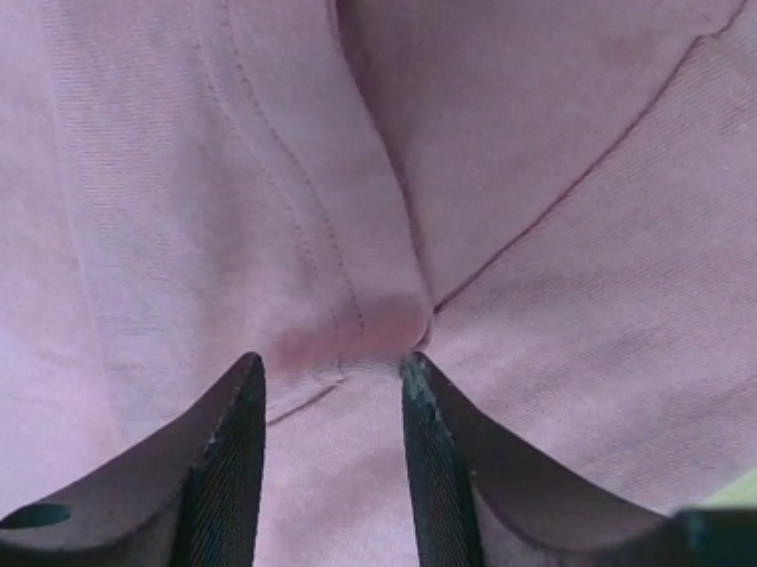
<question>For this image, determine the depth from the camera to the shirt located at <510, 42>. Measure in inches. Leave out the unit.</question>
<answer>5.1</answer>
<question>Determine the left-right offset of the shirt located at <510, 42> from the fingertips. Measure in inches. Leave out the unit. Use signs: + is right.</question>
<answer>1.2</answer>
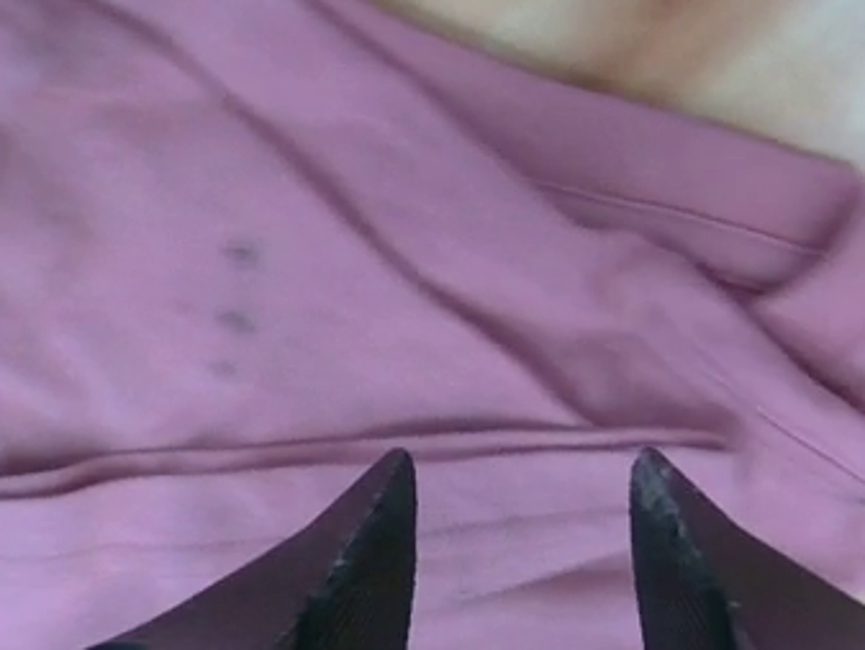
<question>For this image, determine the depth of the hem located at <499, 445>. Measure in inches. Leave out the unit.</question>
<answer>8.2</answer>
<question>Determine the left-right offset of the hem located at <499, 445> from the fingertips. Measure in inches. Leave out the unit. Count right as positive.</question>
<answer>-0.2</answer>
